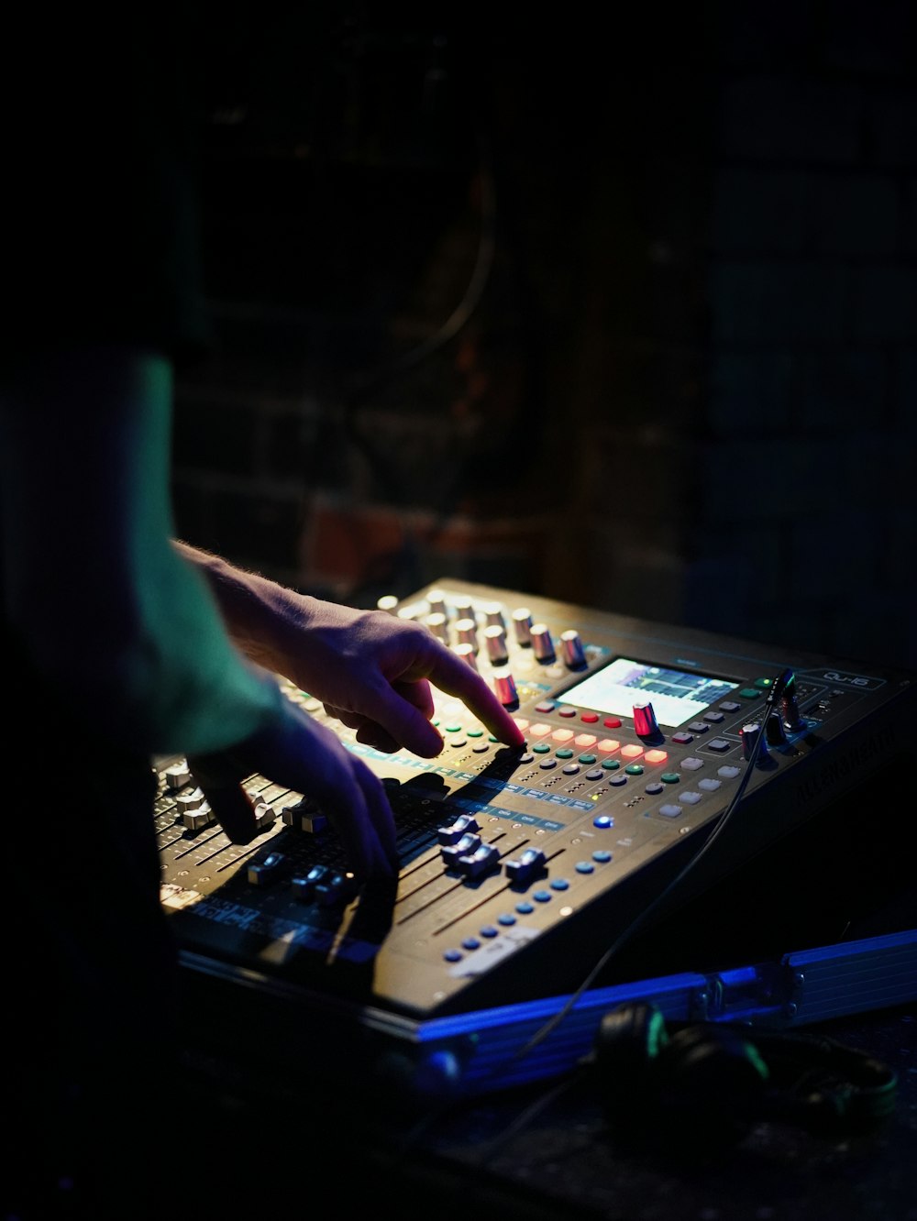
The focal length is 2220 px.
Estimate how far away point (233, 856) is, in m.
1.34
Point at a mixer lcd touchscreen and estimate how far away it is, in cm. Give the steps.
Position in the image: (648, 687)
Edge pixels: (564, 691), (733, 690)
Size in the image = √((733 - 564)² + (691 - 690)²) = 169 px
Physical size ≈ 11.3 cm
Distance = focal length × physical size / size in the image = 2220 × 11.3 / 169 = 148.4 cm
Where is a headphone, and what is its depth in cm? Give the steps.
Position in the image: (729, 1082)
Edge pixels: (597, 1072), (895, 1092)
Size in the image = √((895 - 597)² + (1092 - 1072)²) = 299 px
Physical size ≈ 16.0 cm
Distance = focal length × physical size / size in the image = 2220 × 16.0 / 299 = 118.8 cm
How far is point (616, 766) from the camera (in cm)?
138.1
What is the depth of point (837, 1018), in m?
1.33
